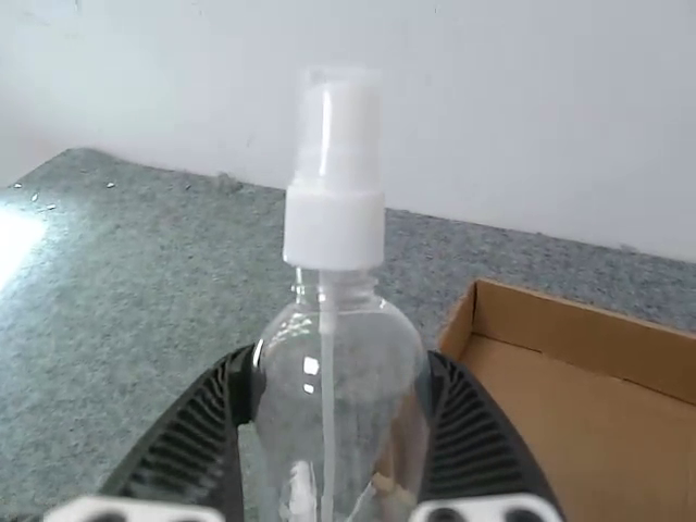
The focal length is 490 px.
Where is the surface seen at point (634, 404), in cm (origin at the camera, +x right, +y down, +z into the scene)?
(17.4, 9.0, 30.9)

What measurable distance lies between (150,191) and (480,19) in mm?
400

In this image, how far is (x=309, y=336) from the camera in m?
0.10

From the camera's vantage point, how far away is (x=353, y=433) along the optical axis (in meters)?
0.10

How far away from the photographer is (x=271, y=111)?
0.49 metres

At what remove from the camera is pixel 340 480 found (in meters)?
0.11

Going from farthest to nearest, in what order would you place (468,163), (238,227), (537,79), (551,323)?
(238,227) > (468,163) > (537,79) > (551,323)

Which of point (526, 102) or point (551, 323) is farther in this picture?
point (526, 102)

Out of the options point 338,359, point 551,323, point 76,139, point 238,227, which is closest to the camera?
point 338,359

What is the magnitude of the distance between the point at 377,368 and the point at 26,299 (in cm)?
45.4

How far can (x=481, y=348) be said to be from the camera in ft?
1.15

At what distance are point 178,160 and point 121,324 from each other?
25.4 centimetres

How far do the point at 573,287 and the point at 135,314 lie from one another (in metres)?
0.36

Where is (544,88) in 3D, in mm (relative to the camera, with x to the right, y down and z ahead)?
(140, -130, 368)

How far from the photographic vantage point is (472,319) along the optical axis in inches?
13.74

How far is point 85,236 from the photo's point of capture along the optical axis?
508 mm

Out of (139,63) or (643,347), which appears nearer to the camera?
(643,347)

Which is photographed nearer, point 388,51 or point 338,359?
point 338,359

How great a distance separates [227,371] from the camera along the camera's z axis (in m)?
0.11

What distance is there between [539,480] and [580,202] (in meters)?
0.38

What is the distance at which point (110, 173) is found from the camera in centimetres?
60.7

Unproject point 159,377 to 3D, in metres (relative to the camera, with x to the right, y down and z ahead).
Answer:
(-0.145, 0.085, 0.359)

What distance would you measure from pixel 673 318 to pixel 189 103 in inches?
19.32
